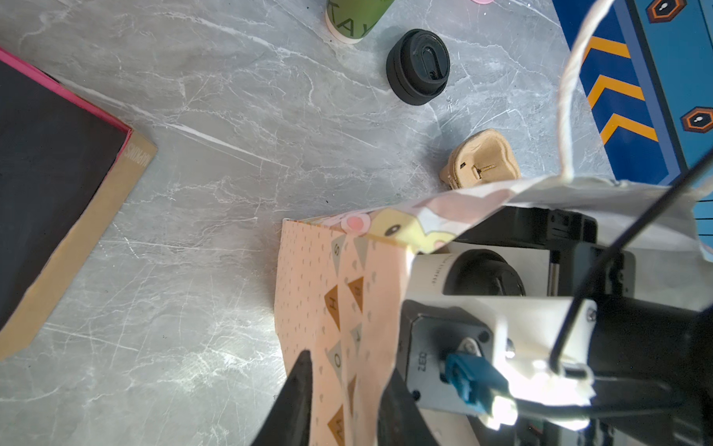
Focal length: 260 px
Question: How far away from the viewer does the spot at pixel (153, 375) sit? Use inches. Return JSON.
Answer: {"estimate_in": 10.5}

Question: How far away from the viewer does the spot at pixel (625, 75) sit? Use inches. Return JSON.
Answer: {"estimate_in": 21.5}

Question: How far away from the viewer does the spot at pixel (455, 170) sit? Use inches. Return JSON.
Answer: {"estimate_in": 13.7}

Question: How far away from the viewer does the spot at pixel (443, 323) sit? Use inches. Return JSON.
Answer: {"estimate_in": 4.2}

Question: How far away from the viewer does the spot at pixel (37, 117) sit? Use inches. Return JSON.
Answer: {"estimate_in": 8.0}

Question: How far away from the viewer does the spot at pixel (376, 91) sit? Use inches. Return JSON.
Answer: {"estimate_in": 14.5}

